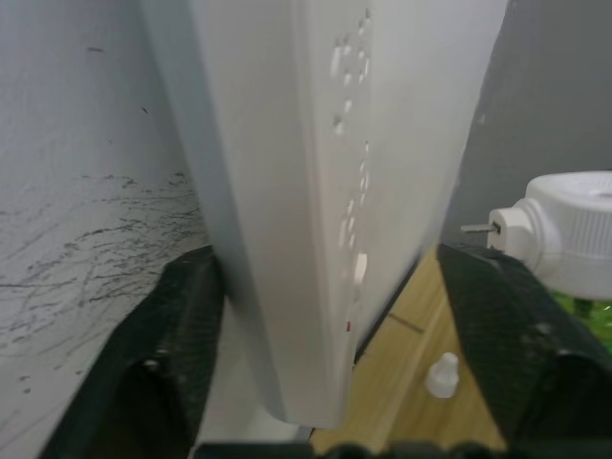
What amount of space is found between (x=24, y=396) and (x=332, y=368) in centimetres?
7.3

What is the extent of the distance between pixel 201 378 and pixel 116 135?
5.6cm

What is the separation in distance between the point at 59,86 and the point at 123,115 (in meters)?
0.015

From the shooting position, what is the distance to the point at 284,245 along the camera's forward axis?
0.078 meters

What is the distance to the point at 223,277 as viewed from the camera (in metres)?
0.088

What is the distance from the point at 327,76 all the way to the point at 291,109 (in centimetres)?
1.4

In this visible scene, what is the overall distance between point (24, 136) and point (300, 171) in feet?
0.169

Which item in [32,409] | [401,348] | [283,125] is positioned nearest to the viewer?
[283,125]

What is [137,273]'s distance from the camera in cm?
10.3

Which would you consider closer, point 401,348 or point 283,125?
point 283,125

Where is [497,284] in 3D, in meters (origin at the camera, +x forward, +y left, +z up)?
(0.072, -0.037, -0.012)

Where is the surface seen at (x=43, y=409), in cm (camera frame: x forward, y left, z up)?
(9.1, 6.3, -4.5)

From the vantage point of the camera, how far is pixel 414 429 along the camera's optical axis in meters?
0.316

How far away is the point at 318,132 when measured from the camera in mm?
69

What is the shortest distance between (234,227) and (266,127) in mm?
23

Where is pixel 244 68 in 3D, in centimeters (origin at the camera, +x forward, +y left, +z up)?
(6.1, 0.9, 2.5)

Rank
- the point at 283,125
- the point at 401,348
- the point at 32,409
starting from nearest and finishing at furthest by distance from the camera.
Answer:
1. the point at 283,125
2. the point at 32,409
3. the point at 401,348

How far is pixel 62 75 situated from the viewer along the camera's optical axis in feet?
0.239

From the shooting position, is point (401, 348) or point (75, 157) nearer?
point (75, 157)

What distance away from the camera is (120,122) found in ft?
0.282

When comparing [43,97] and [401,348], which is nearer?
[43,97]

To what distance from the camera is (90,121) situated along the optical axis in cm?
8.0

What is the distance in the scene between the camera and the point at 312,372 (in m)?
0.102
